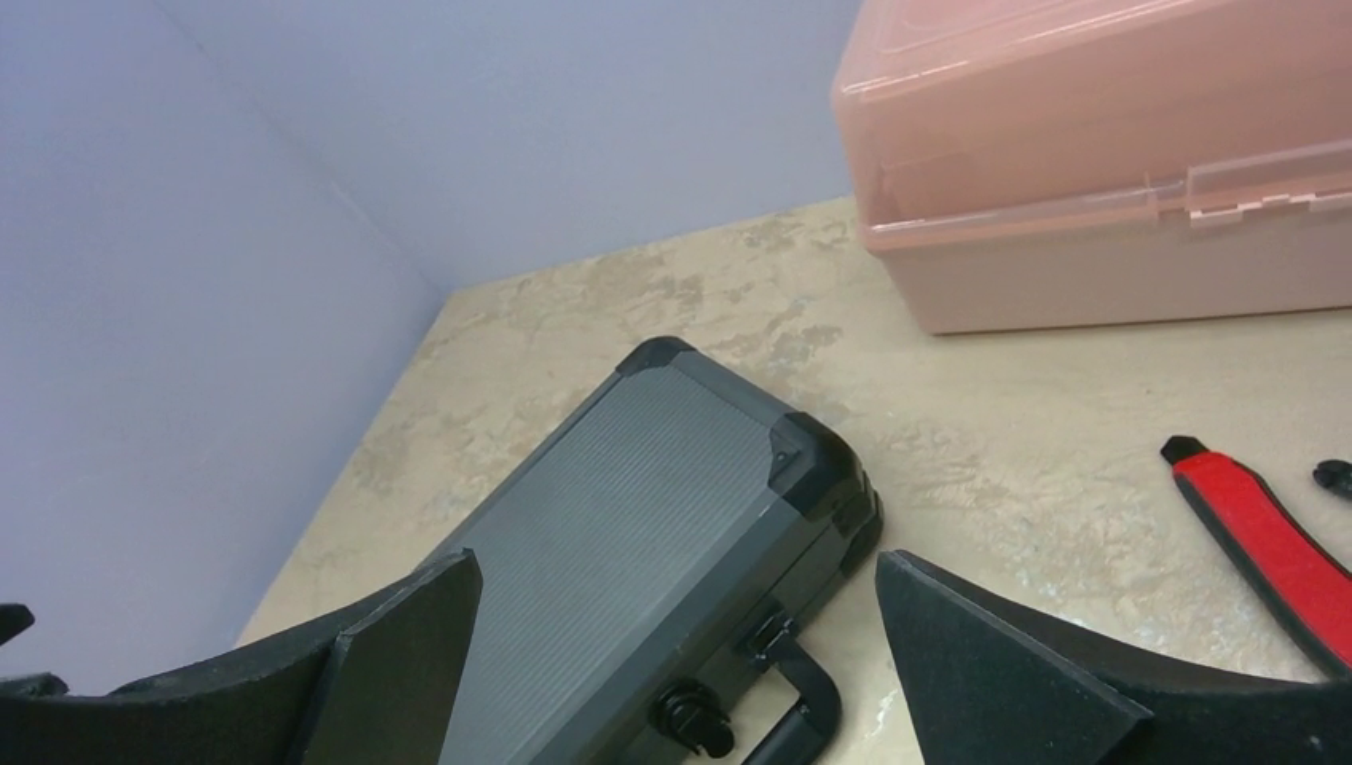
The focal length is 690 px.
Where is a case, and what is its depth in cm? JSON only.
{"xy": [668, 537], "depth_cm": 39.2}
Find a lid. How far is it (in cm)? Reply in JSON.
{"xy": [1040, 115], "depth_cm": 35.6}
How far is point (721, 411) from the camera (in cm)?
43.2
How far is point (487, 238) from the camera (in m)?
0.89
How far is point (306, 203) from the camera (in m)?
0.85
